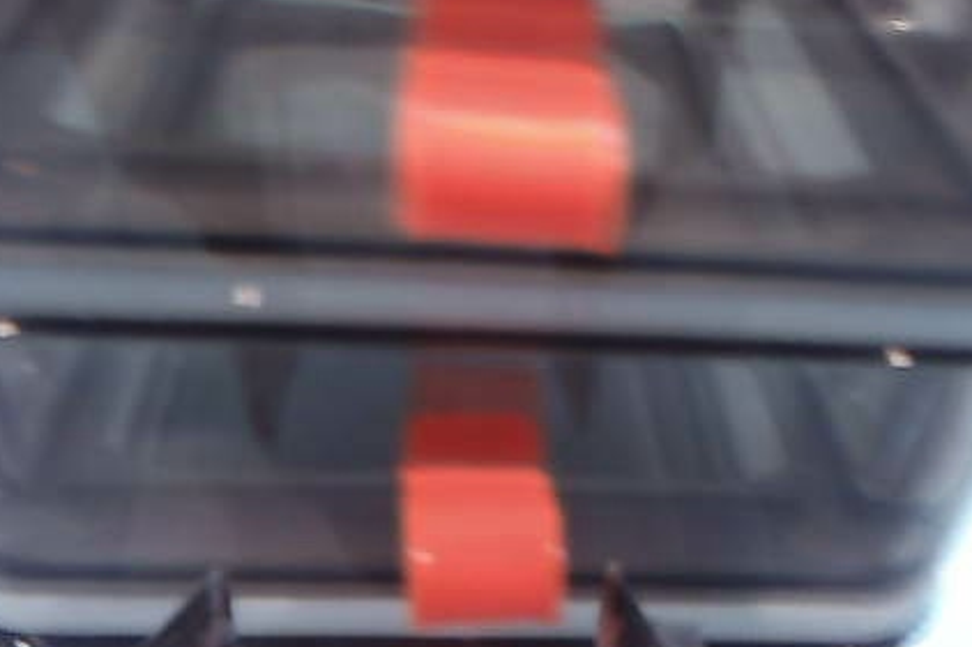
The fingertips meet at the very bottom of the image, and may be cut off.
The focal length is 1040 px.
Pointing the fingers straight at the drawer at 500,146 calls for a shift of 0.3 inches right and 1.8 inches up.
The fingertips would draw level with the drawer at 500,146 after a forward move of 0.3 inches.
